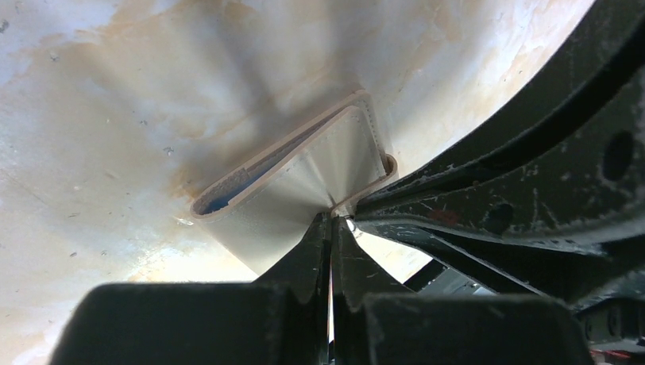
Work out which of point 95,217 and point 474,20 is closer to the camera.
Answer:
point 95,217
Which has the larger distance to the camera, point 440,132 or point 325,24?
Answer:
point 440,132
Between point 378,96 and point 95,217, how far is it? Use centimeters.
Answer:
11.4
Which one is more distant from the lens: point 378,96 or point 83,220?
Answer:
point 378,96
What's the camera depth reading for point 511,197? Use centimeters.
Answer:
7.8
